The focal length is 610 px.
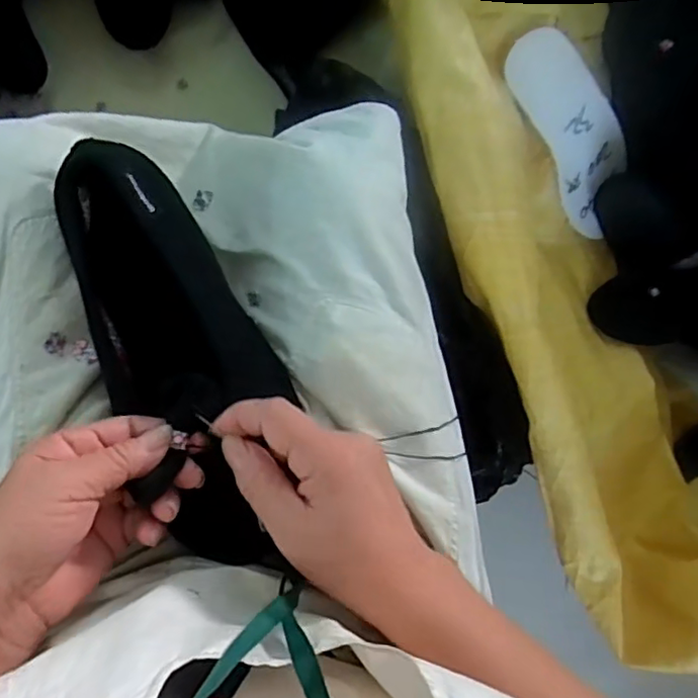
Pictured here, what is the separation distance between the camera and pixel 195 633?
0.862ft

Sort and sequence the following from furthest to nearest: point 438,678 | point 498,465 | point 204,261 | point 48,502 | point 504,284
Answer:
point 498,465 → point 504,284 → point 204,261 → point 48,502 → point 438,678

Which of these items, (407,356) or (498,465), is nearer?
(407,356)

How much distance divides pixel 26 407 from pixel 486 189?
17.38 inches

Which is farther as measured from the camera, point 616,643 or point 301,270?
point 616,643

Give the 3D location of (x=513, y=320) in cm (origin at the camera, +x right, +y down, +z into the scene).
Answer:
(15.7, -2.8, 58.1)

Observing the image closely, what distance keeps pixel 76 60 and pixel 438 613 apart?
2.592ft

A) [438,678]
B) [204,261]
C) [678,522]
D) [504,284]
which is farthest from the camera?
[678,522]

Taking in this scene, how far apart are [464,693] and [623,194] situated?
692mm

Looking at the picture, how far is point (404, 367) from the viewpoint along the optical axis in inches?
15.38

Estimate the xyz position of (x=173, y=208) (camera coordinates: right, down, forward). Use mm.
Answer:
(-104, -83, 360)

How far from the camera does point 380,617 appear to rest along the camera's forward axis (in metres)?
0.29

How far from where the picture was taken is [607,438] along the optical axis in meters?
0.72

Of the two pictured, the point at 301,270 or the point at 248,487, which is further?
the point at 301,270

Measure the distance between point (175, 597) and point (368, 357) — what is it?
0.558 feet

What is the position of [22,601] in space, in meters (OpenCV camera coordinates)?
(-0.151, 0.117, 0.282)

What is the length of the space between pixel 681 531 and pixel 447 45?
1.970ft

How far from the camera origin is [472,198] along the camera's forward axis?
1.915 ft

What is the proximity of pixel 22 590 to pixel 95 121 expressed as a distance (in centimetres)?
29.5

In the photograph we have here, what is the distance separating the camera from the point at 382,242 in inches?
15.69

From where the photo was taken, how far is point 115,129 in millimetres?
421

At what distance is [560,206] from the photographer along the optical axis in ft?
2.48

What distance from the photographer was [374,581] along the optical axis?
0.969ft
